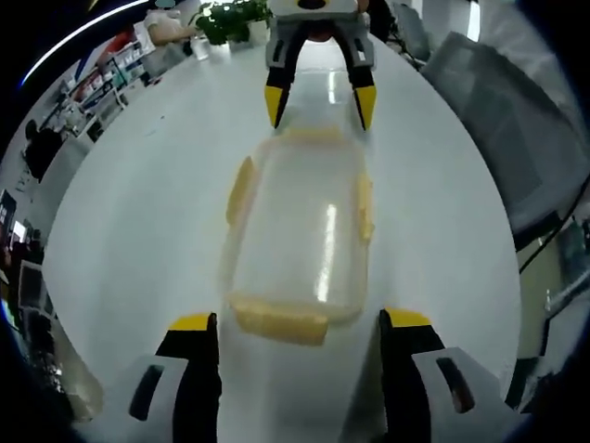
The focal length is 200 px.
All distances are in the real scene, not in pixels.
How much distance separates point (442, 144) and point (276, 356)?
29.2 cm

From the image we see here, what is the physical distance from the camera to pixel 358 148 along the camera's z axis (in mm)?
193

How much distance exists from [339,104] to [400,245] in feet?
0.687

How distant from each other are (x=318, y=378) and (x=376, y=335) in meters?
0.051

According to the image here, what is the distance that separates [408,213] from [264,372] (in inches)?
6.84

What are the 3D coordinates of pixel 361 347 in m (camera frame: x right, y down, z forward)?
(0.046, 0.088, 0.111)

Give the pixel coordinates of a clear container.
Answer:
(299, 240)

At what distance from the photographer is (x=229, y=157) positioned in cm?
21.0

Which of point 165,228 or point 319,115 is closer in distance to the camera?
point 165,228

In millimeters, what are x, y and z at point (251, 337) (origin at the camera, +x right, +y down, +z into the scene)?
(-32, 84, 123)

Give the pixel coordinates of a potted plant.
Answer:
[228,19]

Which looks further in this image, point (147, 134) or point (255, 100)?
point (147, 134)

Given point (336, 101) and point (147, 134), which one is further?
point (147, 134)

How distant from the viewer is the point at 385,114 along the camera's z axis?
221 mm

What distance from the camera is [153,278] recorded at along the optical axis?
15.3cm

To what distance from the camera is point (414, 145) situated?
0.190 metres

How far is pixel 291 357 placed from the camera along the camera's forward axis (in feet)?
0.376

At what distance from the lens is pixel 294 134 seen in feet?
0.701

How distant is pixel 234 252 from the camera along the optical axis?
0.156m
